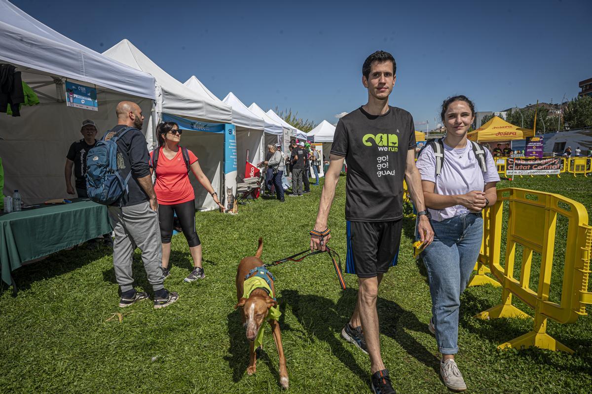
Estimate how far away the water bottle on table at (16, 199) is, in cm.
434.8
